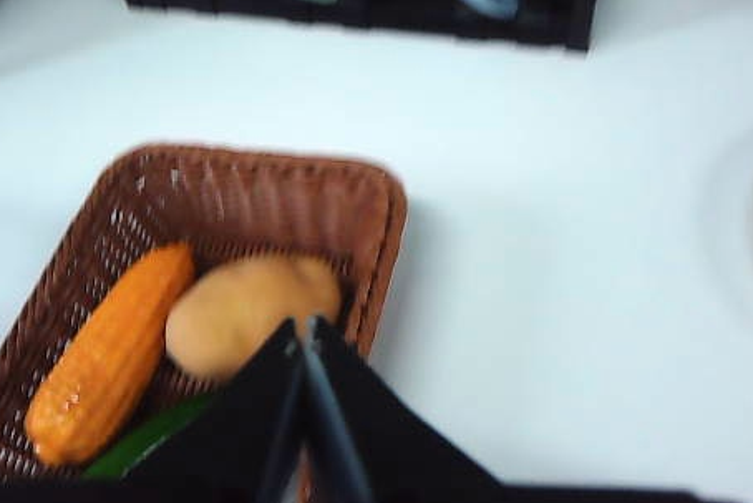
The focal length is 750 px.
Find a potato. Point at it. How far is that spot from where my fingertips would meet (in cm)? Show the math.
Where the fingertips would meet: pixel (304, 338), depth ≈ 13.4 cm
Potato: pixel (254, 314), depth ≈ 36.4 cm
Ahead = object depth − fingertip depth = 36.4 − 13.4 = 23.0 cm
Right of the fingertips ≈ -2.5 cm
Down from the fingertips ≈ 3.3 cm
Straight-line distance = √(ahead² + right² + down²) = √(23.0² + (-2.5)² + 3.3²) = 23.4 cm
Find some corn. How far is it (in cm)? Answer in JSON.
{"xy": [111, 354], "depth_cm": 38.7}
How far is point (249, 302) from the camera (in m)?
0.366
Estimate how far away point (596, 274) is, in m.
0.429
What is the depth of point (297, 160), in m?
0.437
